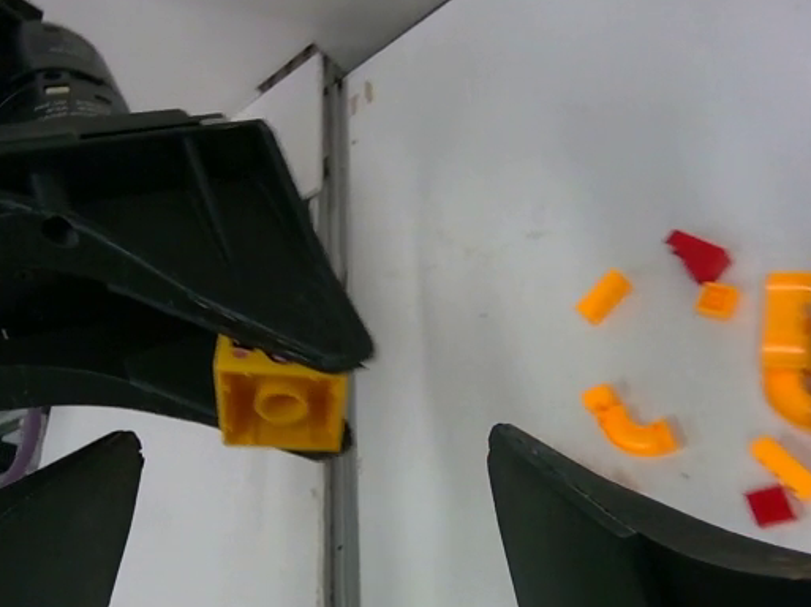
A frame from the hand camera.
(1) To help someone find the small red block near (769, 505), should I tell them to look left of the small orange lego near (611, 288) in the image?
Solution: no
(2) If the centre marker had to be moved to sit on the small red block near (769, 505), should the marker go right or left?
Solution: right
(3) If the camera pans left, does the small orange lego near (611, 288) leave the frame earlier or later than whatever is at the centre right now?
Solution: earlier
(4) If the items were listed from top to bottom as they appear in the image, would the small red block near (769, 505) come before the small orange lego near (611, 288)?
Solution: no
